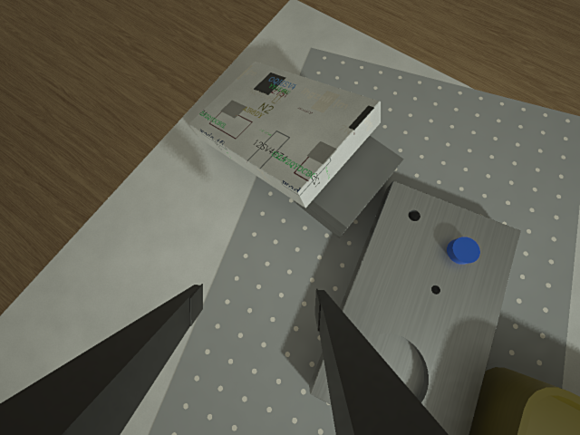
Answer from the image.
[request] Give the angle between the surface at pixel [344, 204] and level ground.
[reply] 0 degrees
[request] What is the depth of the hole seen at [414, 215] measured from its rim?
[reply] 1.6 centimeters
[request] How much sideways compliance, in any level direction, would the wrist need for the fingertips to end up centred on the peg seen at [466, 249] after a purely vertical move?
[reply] 15.1 centimeters
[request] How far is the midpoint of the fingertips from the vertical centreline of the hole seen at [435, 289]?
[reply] 12.5 centimeters
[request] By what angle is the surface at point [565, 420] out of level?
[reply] 0 degrees
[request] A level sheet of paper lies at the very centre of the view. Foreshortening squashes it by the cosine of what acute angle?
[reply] 15 degrees
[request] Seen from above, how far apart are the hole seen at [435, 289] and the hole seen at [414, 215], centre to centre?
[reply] 5.9 centimeters
